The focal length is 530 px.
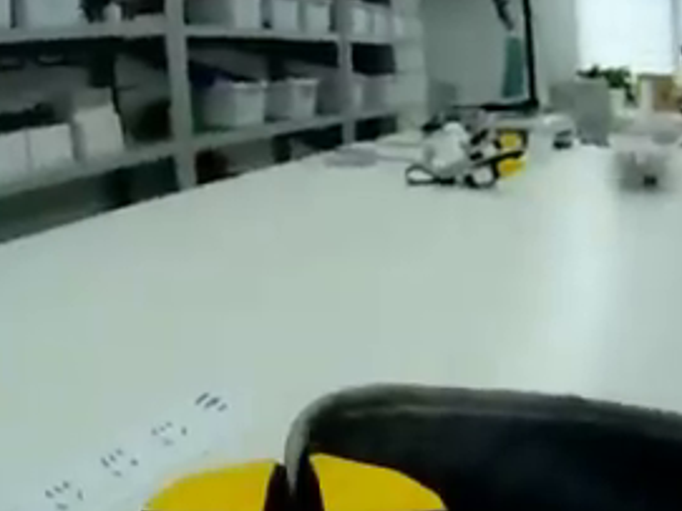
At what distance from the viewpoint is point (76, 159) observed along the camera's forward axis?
2.137 meters

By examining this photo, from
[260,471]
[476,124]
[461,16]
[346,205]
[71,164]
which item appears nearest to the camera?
[260,471]

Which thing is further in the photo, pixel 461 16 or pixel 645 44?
pixel 461 16

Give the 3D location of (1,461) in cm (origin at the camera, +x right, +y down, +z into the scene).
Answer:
(-21.4, 13.9, 27.3)

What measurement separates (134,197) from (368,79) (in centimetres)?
207.5

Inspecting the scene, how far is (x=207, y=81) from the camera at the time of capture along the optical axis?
3198 mm

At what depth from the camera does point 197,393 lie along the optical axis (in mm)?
368

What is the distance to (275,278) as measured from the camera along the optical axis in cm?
58.2

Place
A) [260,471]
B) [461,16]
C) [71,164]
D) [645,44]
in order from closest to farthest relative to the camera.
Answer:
[260,471], [71,164], [645,44], [461,16]

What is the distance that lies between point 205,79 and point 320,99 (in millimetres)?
859

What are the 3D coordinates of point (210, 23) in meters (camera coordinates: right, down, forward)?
(-0.697, -1.258, 2.625)

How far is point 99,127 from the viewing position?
2232 mm

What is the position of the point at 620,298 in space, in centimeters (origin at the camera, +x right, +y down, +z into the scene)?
(28.5, 4.7, 48.6)

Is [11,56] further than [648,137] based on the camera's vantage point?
Yes

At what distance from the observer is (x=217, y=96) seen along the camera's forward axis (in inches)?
112.28

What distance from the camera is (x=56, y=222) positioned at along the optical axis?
95.10 inches

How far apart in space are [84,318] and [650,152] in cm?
97.8

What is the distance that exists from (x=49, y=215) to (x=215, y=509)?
106.65 inches

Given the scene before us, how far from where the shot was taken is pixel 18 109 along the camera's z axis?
7.156 ft

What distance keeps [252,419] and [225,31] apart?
8.357 ft

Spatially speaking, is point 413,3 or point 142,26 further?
point 413,3

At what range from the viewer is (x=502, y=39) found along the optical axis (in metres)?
5.241

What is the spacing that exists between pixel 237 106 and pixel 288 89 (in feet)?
1.565
